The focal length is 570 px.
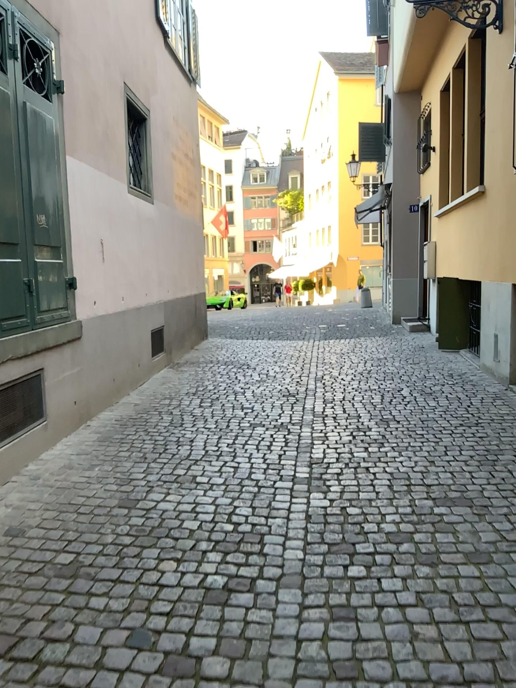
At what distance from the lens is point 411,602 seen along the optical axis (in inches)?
85.4

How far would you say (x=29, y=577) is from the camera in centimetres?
241

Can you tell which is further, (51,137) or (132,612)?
(51,137)

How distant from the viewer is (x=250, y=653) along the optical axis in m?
1.94

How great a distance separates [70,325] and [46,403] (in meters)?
0.70

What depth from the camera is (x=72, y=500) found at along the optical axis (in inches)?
127

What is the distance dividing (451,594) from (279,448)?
79.4 inches

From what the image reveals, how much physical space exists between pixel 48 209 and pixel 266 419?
2394mm

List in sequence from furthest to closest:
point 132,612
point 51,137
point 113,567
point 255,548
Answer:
point 51,137 > point 255,548 > point 113,567 > point 132,612

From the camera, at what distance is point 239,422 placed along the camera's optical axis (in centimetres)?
485

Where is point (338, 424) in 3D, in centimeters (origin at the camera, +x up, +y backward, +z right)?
(-72, -468, 67)

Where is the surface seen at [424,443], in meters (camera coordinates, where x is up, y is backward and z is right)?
(-0.76, -4.07, 1.19)

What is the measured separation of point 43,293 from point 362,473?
246cm

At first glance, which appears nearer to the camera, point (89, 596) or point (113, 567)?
point (89, 596)

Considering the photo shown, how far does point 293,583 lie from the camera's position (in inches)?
92.8

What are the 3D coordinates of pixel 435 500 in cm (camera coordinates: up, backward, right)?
(-88, -310, 96)

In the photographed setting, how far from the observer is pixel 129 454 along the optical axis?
4.02 metres

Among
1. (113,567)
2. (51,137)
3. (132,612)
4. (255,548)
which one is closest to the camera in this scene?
(132,612)

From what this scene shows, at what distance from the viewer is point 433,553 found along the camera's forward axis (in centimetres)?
253

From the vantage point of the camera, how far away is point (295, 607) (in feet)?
7.18

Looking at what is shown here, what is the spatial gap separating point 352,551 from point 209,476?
1.25 metres

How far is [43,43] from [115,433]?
9.73ft
